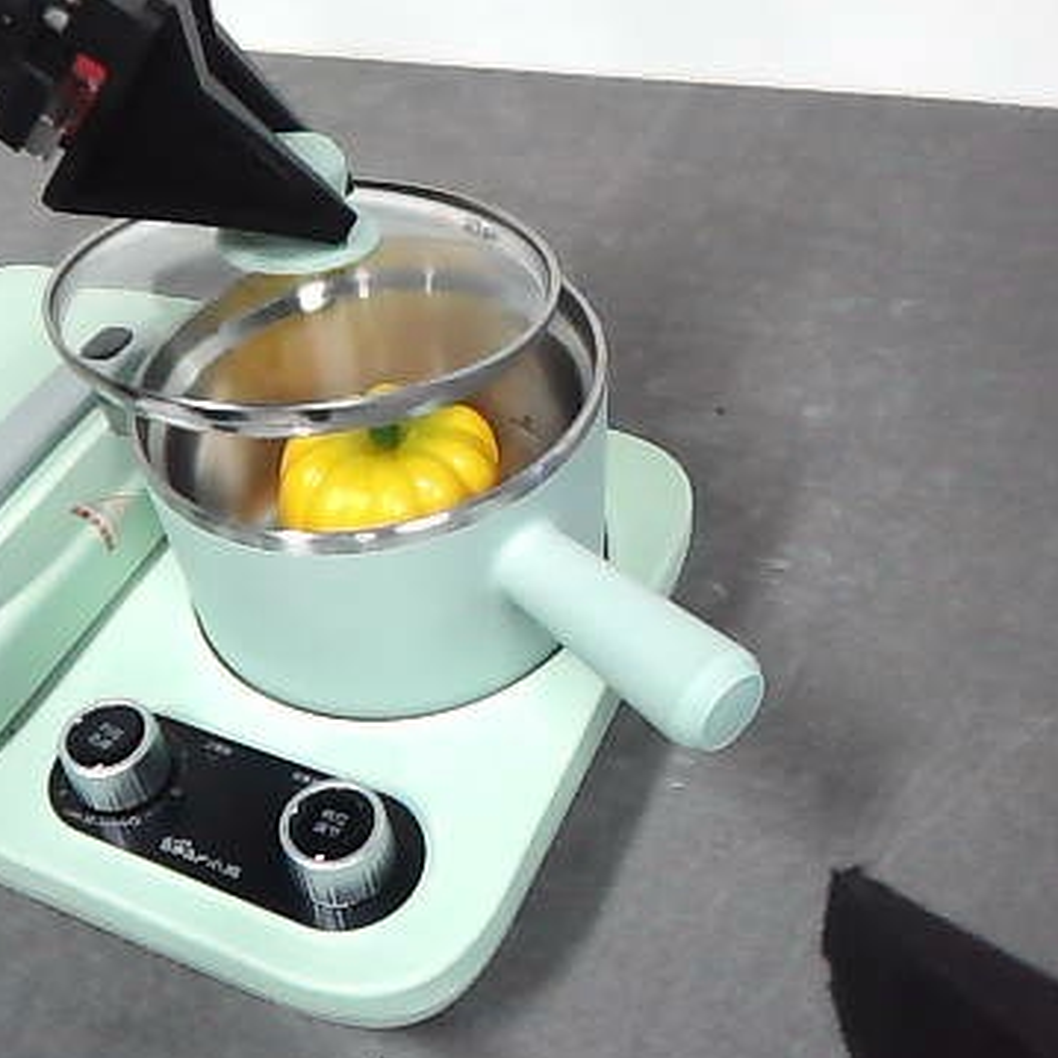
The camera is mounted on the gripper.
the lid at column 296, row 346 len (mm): 157
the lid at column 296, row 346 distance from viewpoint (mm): 421
